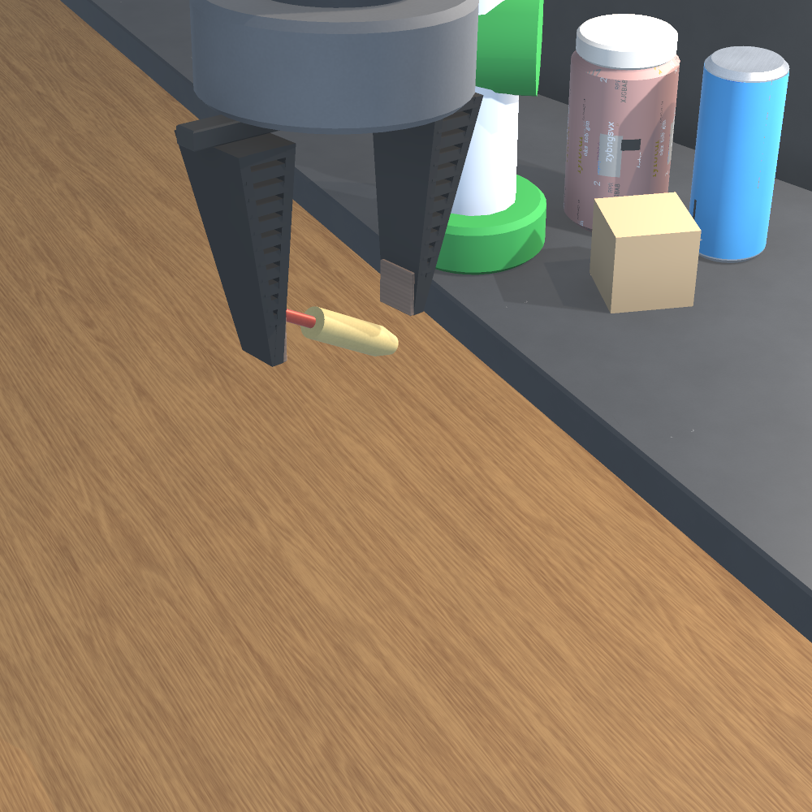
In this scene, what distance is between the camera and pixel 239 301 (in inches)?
18.29

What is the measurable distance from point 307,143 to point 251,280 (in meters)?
0.75

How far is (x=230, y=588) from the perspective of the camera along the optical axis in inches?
66.46

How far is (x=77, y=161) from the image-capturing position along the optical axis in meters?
2.61

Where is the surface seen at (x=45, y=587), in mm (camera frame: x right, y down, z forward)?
(-401, 202, 1693)

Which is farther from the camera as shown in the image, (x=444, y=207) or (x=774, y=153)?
(x=774, y=153)

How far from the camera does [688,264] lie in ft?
3.12

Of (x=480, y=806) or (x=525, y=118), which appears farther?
(x=480, y=806)

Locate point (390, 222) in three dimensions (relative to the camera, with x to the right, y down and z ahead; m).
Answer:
(-0.005, -0.060, 0.500)

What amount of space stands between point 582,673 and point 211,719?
1.255 feet

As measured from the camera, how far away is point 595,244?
0.98m

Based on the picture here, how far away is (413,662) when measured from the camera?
158.7 centimetres

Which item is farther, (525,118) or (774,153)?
(525,118)

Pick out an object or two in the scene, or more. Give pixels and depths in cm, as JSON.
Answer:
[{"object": "plug", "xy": [344, 331], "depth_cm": 49.0}, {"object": "cube", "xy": [644, 252], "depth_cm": 94.2}]

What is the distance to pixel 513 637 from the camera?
63.63 inches

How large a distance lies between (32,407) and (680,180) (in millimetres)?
1124

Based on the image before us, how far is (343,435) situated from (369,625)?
14.01 inches

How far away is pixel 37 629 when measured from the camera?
5.369 ft
